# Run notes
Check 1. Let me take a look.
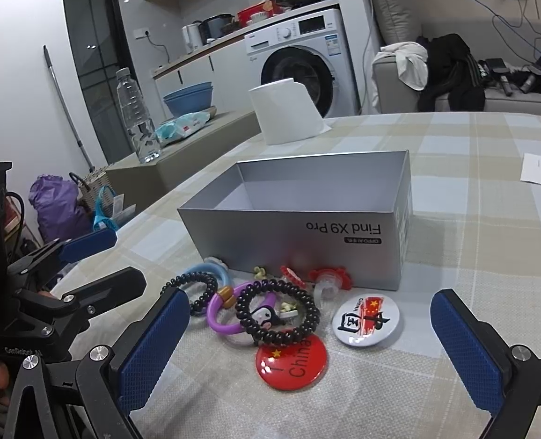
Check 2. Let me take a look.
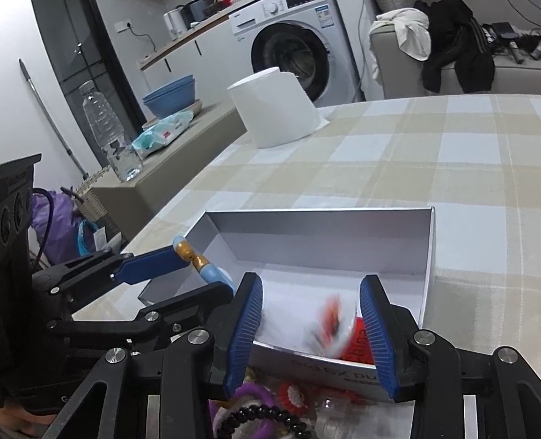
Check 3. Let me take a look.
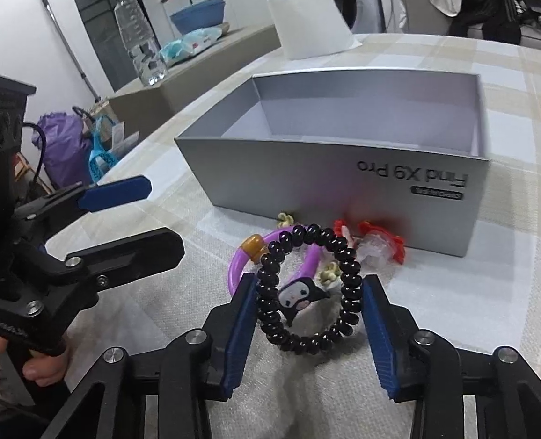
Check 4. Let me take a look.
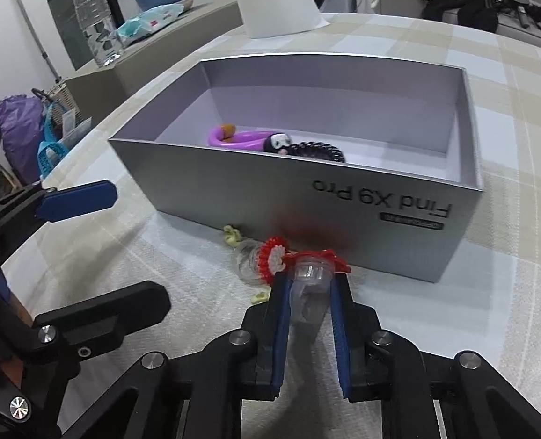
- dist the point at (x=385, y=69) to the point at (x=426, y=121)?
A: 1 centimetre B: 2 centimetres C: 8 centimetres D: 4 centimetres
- D
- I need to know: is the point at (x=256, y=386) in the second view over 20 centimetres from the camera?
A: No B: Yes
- A
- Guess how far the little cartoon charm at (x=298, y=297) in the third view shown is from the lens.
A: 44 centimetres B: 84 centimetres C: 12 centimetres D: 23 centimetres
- C
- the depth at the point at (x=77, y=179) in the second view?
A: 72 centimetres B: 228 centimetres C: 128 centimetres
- C
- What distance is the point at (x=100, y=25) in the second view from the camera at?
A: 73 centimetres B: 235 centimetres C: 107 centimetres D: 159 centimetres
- D
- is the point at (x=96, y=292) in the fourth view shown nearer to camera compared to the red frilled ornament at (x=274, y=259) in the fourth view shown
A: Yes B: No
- B
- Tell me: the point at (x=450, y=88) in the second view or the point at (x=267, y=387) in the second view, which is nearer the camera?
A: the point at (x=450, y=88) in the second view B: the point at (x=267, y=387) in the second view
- B
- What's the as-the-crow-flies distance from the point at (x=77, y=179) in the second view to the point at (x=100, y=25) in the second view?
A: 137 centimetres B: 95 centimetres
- A
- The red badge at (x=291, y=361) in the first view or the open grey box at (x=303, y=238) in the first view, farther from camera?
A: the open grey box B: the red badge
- A
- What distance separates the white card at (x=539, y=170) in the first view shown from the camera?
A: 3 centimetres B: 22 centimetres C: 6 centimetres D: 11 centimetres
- B
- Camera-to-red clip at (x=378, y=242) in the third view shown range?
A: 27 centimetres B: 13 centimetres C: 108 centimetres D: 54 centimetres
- B
